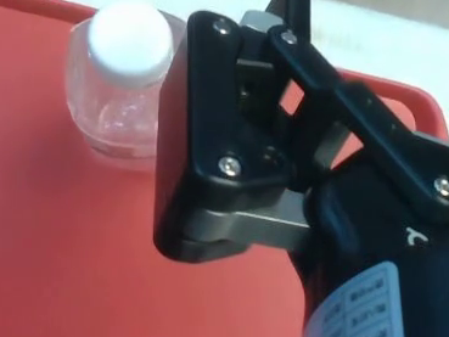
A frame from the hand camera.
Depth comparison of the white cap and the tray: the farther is the tray.
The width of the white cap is 3.2 cm.
